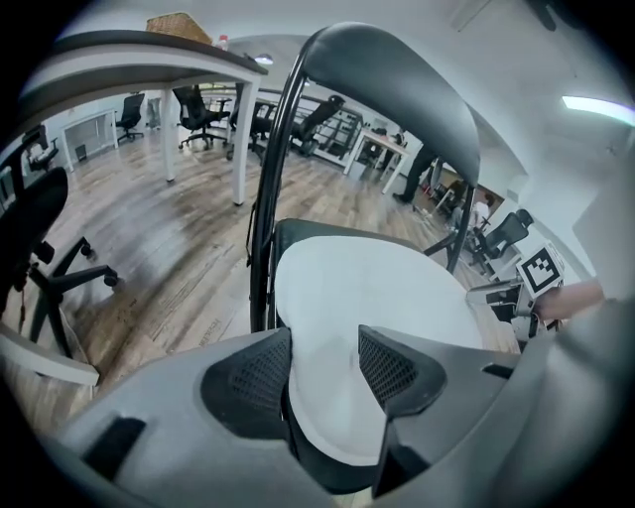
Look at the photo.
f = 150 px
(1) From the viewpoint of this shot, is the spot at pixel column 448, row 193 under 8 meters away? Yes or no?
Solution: yes
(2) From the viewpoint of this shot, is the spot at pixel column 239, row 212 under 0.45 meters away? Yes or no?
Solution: no
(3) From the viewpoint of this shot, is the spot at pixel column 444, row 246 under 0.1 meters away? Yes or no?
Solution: no
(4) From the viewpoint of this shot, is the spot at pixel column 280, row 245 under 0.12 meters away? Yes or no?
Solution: no
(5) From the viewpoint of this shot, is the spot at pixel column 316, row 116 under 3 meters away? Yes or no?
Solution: yes
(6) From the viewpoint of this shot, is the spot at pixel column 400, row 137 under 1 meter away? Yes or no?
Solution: no
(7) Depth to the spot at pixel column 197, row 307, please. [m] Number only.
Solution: 0.436
